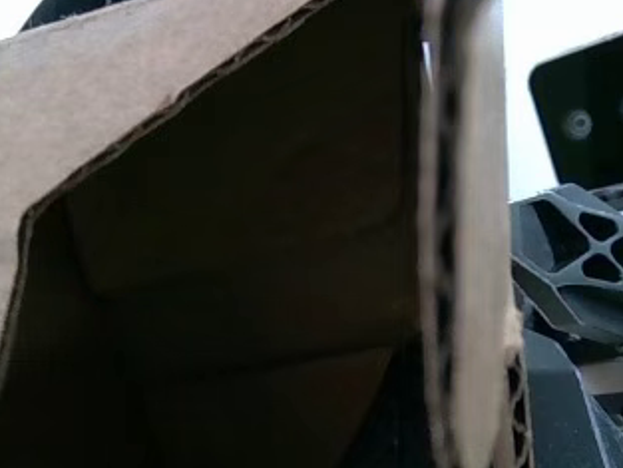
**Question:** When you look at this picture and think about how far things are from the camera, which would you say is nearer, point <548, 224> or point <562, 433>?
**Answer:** Point <562, 433>.

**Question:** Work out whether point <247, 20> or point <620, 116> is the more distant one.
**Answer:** Point <620, 116>.

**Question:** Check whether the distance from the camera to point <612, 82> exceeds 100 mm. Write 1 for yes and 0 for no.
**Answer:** 1

